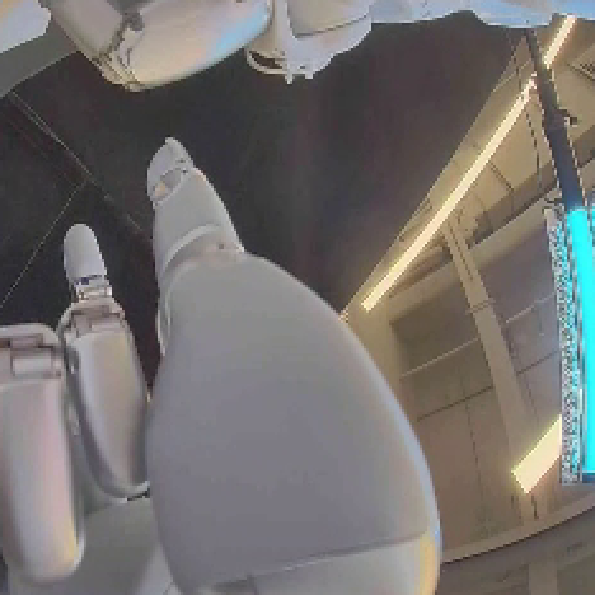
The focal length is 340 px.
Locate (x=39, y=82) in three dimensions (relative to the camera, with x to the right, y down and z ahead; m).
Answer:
(-0.566, -0.414, 0.581)

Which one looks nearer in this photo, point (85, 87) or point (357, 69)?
point (85, 87)

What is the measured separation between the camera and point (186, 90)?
73.0 centimetres

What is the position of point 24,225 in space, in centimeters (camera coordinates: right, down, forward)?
(-61.7, -13.9, 61.4)

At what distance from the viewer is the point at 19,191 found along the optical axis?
59.7 centimetres

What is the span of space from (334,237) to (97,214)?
27.38 inches

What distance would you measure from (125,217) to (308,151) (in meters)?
0.52

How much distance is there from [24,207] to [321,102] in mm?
768

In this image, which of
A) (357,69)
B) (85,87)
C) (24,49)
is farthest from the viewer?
(357,69)

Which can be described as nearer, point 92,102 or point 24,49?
point 24,49

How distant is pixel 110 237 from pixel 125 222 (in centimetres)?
6.3

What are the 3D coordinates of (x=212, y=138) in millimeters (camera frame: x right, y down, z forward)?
(-200, -320, 812)

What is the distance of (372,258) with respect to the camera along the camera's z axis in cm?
117.9

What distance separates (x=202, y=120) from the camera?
0.78 meters

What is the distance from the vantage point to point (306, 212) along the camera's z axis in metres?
1.01

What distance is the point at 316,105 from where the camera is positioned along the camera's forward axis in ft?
2.79

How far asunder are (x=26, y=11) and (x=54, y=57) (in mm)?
143

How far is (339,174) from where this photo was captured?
97.2 cm

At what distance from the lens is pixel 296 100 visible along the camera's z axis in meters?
0.83

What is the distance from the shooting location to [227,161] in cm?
85.7

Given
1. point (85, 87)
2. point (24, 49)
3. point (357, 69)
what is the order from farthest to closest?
1. point (357, 69)
2. point (85, 87)
3. point (24, 49)

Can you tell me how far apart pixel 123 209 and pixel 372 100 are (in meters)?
0.71
